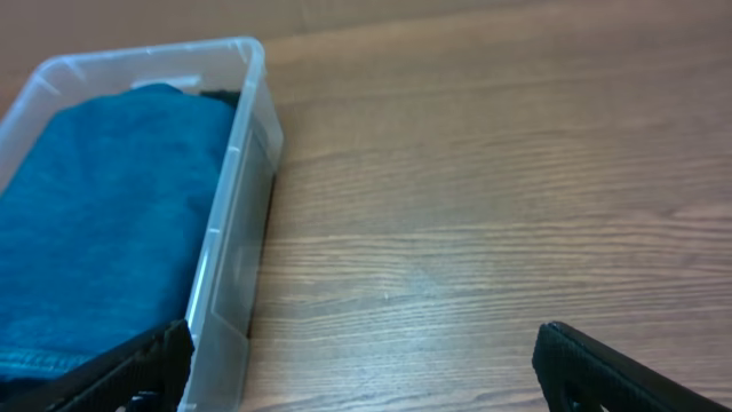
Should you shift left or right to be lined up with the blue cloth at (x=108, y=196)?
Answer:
Left for the blue cloth at (x=108, y=196).
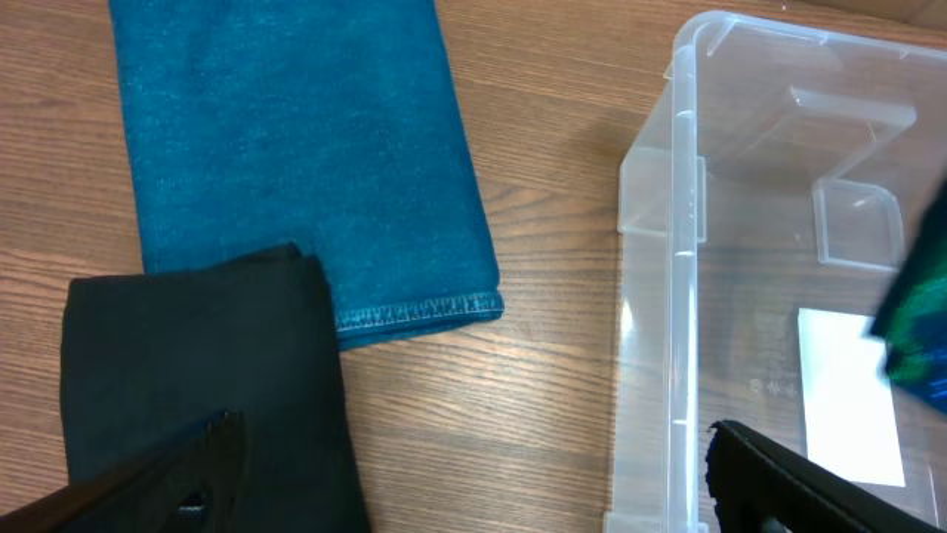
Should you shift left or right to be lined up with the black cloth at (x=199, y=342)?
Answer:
Left for the black cloth at (x=199, y=342).
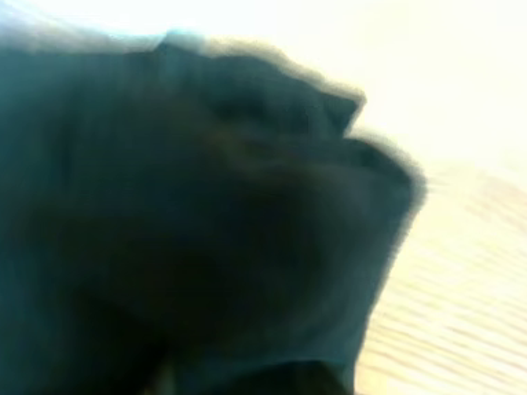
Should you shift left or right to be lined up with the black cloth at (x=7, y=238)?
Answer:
Left for the black cloth at (x=7, y=238).
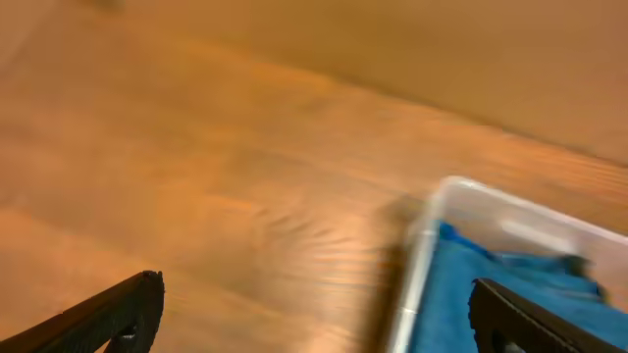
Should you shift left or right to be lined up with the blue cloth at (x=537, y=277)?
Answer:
Right for the blue cloth at (x=537, y=277).
